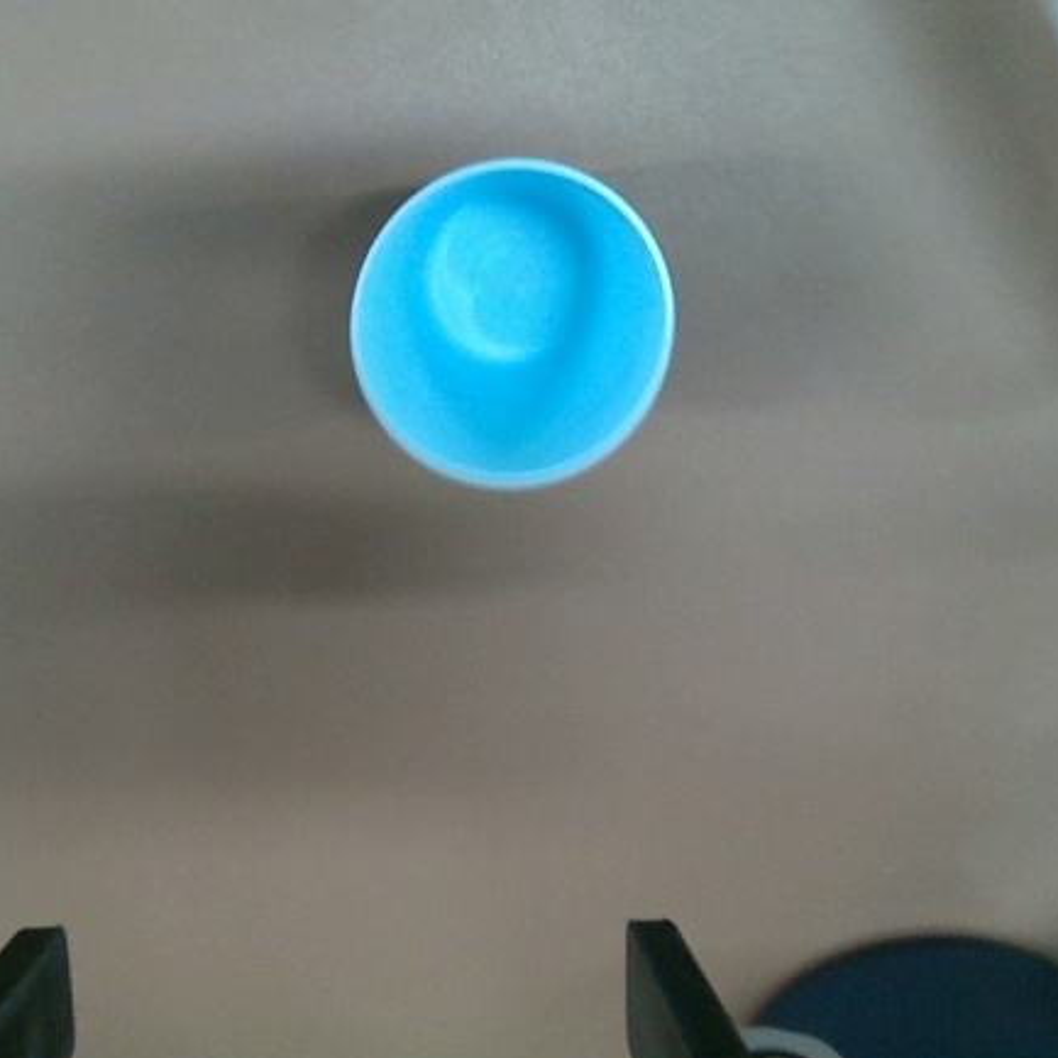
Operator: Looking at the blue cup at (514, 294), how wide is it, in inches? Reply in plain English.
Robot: Measured across, the blue cup at (514, 294) comes to 3.2 inches.
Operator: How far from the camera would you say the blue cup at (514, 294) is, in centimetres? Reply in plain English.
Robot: Seen from the camera, the blue cup at (514, 294) lies at a depth of 29.2 centimetres.
